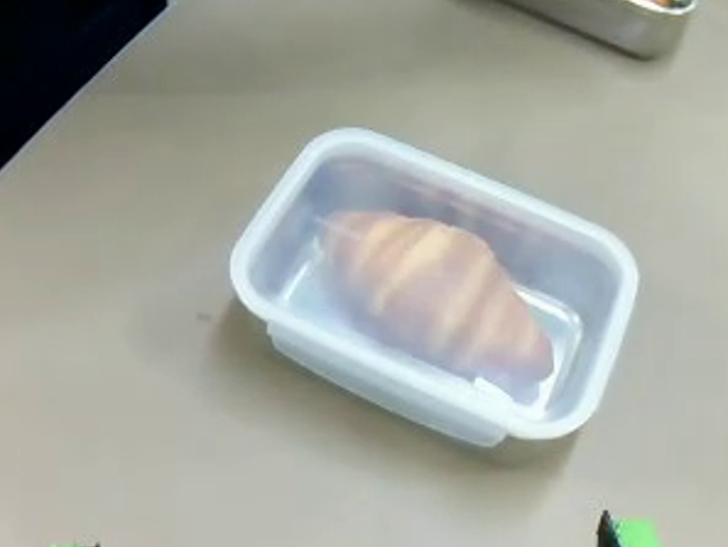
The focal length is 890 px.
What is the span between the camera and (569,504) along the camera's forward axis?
1.431 ft

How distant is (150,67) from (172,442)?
0.275 metres

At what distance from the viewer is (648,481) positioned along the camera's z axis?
0.448m

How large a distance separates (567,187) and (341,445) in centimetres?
23.1

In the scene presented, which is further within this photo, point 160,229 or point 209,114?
point 209,114

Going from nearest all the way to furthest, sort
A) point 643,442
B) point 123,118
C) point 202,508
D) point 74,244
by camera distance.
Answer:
point 202,508, point 643,442, point 74,244, point 123,118

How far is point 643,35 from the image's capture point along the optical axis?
0.617 m

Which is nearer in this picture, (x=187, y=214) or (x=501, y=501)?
(x=501, y=501)

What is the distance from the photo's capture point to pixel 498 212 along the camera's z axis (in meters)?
0.475

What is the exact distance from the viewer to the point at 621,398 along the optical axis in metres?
0.474

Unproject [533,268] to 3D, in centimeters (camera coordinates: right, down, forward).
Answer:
(9.4, -0.3, 49.0)

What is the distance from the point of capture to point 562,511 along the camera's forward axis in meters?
0.434

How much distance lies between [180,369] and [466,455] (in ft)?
0.510

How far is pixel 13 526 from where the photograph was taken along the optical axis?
15.70 inches

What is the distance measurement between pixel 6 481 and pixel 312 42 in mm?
362

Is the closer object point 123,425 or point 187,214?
point 123,425

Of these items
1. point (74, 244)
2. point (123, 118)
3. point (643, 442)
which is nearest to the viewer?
point (643, 442)

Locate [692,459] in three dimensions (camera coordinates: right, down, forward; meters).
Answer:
(0.180, 0.101, 0.457)

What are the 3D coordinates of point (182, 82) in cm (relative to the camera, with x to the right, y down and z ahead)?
(-12.1, -12.8, 57.8)

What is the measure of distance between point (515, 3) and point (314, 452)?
0.389 m

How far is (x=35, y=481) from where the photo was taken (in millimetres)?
413

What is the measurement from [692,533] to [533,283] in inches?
6.48

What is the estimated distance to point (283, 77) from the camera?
59.0 centimetres
